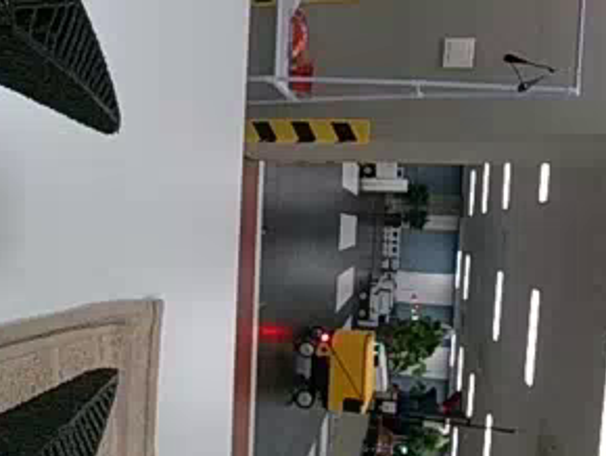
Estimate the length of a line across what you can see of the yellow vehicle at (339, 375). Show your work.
Physical span ≈ 77.4 cm
Endpoints: (337, 411), (343, 330)
Apparent span = sqrt((343 - 337)^2 + (411 - 330)^2) = 81 px
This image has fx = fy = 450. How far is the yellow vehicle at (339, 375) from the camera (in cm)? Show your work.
Depth = focal length * physical span / apparent span = 450 * 77.4 / 81 = 430.0 cm
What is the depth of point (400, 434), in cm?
1243.4
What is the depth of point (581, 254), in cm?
456.1
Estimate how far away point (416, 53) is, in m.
1.961
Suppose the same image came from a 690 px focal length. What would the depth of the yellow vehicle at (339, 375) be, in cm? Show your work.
Depth = focal length * physical span / apparent span = 690 * 77.4 / 81 = 659.3 cm
